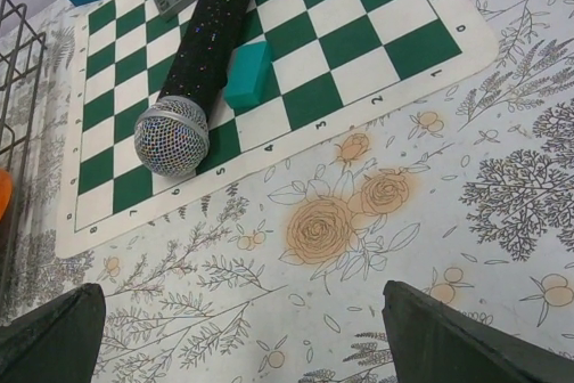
the teal block at (249,75) breadth - 2.8 centimetres.
distance from camera to the teal block at (249,75) - 35.2 centimetres.
sensor-to-glittery microphone at (202,70) distance - 35.0 centimetres.
the glittery microphone at (202,70) ↔ the teal block at (249,75) distance - 3.4 centimetres.
